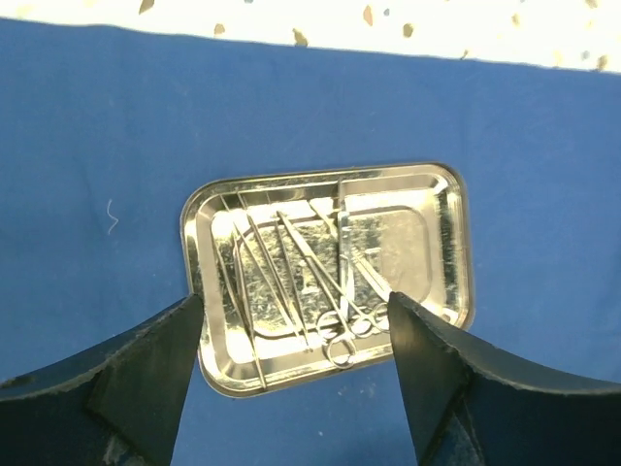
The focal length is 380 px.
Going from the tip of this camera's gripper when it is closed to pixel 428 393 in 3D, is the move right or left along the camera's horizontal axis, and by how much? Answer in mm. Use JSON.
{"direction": "right", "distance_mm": 38}

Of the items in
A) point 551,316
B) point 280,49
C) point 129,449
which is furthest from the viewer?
point 551,316

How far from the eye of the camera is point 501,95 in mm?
364

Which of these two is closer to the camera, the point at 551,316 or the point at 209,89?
the point at 209,89

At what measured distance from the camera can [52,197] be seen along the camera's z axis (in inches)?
9.69

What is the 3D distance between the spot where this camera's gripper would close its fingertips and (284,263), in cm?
15.2

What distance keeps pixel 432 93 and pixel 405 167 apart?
0.074 meters

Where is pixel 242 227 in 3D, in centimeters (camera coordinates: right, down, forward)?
(-5.7, -0.6, 28.8)

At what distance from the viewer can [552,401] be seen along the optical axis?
0.161ft

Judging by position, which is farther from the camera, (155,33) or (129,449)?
(155,33)

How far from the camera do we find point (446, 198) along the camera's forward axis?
0.345 meters

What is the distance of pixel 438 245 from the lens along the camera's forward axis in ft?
1.137

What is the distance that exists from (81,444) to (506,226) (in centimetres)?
38.2

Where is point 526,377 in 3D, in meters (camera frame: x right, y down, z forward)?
(0.038, 0.026, 0.069)

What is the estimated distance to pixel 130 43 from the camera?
0.259 metres

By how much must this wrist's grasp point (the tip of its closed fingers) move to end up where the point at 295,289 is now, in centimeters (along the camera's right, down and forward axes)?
(-0.9, 1.8, 15.5)

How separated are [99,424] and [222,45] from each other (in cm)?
27.3

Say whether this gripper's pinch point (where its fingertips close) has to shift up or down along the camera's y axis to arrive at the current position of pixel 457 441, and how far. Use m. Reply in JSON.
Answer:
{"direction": "down", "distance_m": 0.020}

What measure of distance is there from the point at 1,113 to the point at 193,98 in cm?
11.8

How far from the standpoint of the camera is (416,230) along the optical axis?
0.338 metres

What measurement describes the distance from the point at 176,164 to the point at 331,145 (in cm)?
12.1

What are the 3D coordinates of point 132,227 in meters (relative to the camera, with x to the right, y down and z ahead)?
(-0.128, -0.006, 0.262)

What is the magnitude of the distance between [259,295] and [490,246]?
22.7cm

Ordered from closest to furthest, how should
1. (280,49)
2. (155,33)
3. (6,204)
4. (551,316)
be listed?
(6,204) < (155,33) < (280,49) < (551,316)

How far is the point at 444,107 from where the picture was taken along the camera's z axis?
343 millimetres

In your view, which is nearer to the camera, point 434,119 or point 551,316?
point 434,119

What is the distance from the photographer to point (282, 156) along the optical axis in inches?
11.66
